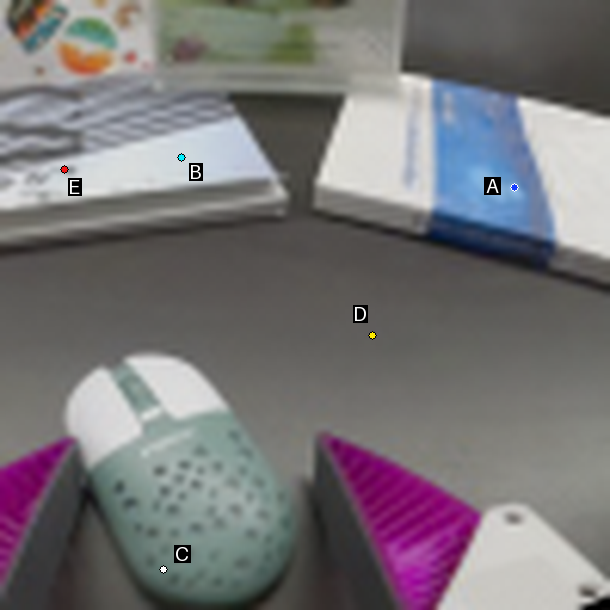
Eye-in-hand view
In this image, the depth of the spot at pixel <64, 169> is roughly 31 cm.
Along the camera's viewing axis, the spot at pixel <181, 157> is 34 cm out.
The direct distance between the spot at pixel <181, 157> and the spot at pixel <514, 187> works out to 23 cm.
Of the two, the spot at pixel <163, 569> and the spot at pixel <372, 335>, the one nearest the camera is the spot at pixel <163, 569>.
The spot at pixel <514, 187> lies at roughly 34 cm from the camera.
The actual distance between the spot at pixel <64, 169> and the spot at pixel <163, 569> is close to 27 cm.
